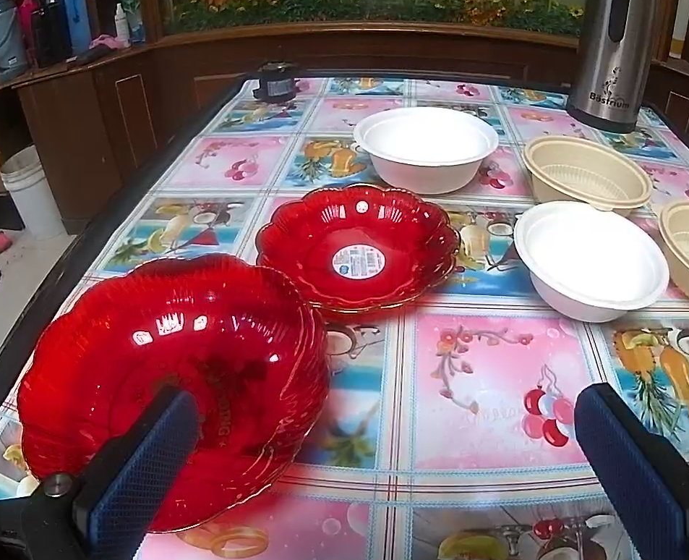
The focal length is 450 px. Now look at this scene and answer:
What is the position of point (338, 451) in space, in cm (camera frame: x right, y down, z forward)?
(-0.5, 10.1, 25.0)

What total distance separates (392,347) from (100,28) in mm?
1665

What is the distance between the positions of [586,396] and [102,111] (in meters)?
1.691

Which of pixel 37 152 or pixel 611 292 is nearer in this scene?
pixel 611 292

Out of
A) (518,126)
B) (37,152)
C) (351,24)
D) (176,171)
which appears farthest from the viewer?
(37,152)

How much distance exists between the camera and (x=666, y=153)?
54.0cm

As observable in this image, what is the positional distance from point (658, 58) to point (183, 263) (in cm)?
165.6

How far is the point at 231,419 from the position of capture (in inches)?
10.58

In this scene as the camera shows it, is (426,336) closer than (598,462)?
No

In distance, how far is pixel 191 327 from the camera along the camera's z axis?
0.313 metres

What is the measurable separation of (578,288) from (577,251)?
0.120 ft

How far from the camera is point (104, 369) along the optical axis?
0.285 metres

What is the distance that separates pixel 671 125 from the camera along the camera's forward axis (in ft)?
2.055

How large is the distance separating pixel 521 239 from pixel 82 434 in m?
0.341

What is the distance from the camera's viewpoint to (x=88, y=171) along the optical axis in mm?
1521

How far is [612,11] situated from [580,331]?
18.45 inches

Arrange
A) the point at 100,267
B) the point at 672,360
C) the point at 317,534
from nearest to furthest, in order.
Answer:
the point at 317,534 < the point at 672,360 < the point at 100,267

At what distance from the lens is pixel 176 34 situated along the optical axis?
52.45 inches

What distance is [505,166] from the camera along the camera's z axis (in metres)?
0.495

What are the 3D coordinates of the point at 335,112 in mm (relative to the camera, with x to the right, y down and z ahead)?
(-16, -249, 634)

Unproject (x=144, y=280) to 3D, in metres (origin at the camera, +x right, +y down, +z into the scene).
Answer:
(-0.152, 0.002, 0.315)

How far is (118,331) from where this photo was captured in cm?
30.1
